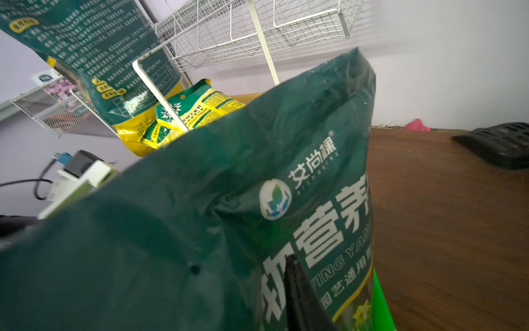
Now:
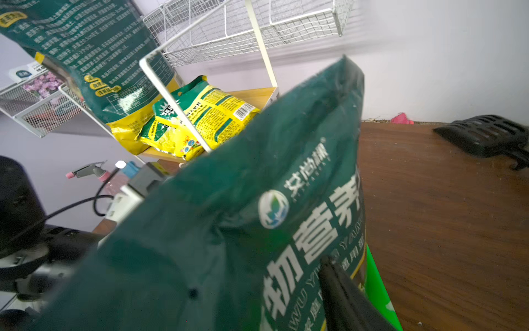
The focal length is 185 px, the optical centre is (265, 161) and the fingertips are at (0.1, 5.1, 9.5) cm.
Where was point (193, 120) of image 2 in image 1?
[192, 124]
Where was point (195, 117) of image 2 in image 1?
[194, 120]
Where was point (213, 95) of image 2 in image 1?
[213, 98]
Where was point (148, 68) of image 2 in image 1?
[140, 69]
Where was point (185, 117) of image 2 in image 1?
[180, 121]
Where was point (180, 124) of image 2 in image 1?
[179, 127]
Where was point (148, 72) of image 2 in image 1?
[141, 74]
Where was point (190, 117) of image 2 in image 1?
[189, 120]
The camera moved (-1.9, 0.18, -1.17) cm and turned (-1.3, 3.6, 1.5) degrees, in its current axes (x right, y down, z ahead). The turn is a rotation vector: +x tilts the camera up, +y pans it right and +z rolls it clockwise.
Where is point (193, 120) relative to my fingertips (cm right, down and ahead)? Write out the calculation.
Same point in image 1: (192, 124)
Lens distortion: small
Corrected for the turn = (192, 124) rotated by (1.3, -3.6, -1.5) degrees = (177, 121)
Shift in x = 177 - 193 = -16 px
Pixels from centre = 177 - 265 = -88 px
Depth = (focal length × move right - pixels from centre × move ahead) / shift = (185 × (-1.9) - (-88) × (-1.17)) / (-16) = (-351.5 - 102.96) / (-16) = -454.46 / (-16) = 28.4 cm
Right of the camera ≈ -11.1 cm
Down from the camera ≈ -5.7 cm
From the fingertips = (right, down, depth) - fingertips = (-11.1, -5.7, 28.4) - (0.1, 5.1, 9.5) = (-11.2, -10.8, 18.9) cm
If I closed now, would that point be between the fingertips? no
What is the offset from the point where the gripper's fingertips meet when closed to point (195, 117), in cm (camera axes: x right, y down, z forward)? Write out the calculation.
Same point in image 1: (194, 120)
Lens distortion: small
Corrected for the turn = (194, 120) rotated by (1.3, -3.6, -1.5) degrees = (179, 116)
Shift in x = 179 - 195 = -16 px
Pixels from centre = 179 - 265 = -86 px
Depth = (focal length × move right - pixels from centre × move ahead) / shift = (185 × (-1.9) - (-86) × (-1.17)) / (-16) = (-351.5 - 100.62) / (-16) = -452.12 / (-16) = 28.3 cm
Right of the camera ≈ -10.8 cm
Down from the camera ≈ -6.2 cm
From the fingertips = (right, down, depth) - fingertips = (-10.8, -6.2, 28.3) - (0.1, 5.1, 9.5) = (-10.9, -11.3, 18.8) cm
If I closed now, would that point be between the fingertips? no
